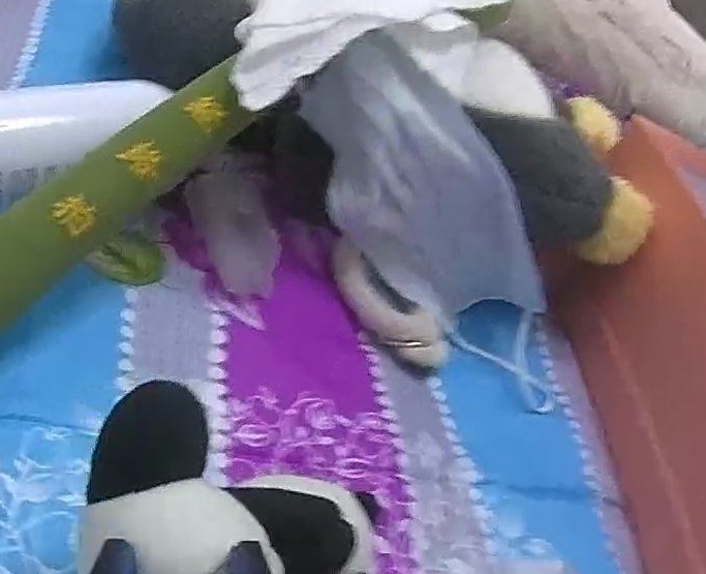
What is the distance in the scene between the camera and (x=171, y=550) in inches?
5.53

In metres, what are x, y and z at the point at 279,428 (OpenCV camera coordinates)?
(-0.029, 0.056, 0.303)

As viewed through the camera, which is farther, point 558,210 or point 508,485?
point 558,210

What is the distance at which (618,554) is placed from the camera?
1.130 ft

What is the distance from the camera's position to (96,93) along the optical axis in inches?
12.70

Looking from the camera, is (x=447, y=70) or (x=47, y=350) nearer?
(x=47, y=350)

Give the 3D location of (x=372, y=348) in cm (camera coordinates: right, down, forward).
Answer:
(1.0, 2.9, 37.5)

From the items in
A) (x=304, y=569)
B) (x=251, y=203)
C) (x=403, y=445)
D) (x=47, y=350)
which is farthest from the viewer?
(x=251, y=203)

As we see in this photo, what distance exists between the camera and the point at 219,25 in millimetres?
374

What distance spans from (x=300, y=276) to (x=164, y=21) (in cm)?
15.3

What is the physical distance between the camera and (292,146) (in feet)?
1.295

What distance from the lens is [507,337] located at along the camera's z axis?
1.403 ft

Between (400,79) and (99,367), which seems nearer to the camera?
(99,367)

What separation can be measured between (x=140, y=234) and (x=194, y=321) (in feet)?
0.173

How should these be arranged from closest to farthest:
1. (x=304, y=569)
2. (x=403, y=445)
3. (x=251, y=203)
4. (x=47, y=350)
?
1. (x=304, y=569)
2. (x=47, y=350)
3. (x=403, y=445)
4. (x=251, y=203)

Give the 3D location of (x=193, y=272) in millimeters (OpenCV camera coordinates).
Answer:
(-72, -7, 346)

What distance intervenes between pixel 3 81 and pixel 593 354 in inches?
14.37

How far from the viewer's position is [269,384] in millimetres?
320

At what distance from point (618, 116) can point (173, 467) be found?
70.9cm

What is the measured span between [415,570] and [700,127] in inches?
28.34

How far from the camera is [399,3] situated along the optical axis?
0.340 metres

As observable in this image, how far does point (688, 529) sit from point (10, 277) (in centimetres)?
31.7

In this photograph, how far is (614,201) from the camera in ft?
1.326
